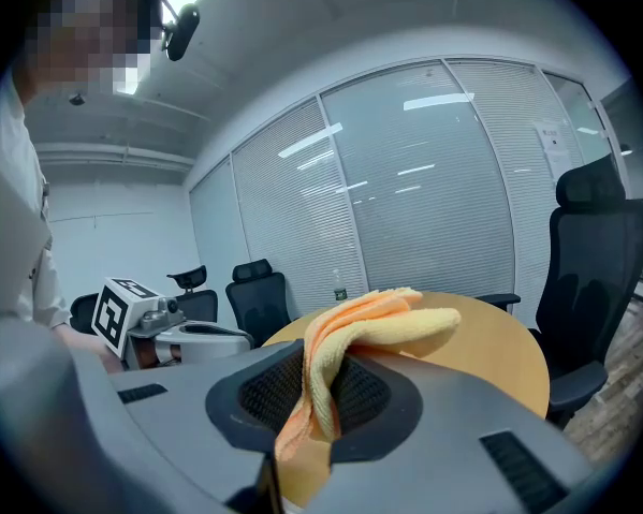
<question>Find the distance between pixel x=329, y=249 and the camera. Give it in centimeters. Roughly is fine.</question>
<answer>Its depth is about 123cm.</answer>
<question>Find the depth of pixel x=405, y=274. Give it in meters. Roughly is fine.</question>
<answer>That's 1.04m.</answer>
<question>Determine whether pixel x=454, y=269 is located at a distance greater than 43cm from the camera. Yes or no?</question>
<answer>Yes</answer>
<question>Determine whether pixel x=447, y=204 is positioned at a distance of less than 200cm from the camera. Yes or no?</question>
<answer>Yes</answer>
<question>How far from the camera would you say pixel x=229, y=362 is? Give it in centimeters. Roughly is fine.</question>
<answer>Estimated at 7cm.</answer>
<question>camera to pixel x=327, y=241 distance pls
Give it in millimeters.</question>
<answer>Close to 1229mm.</answer>
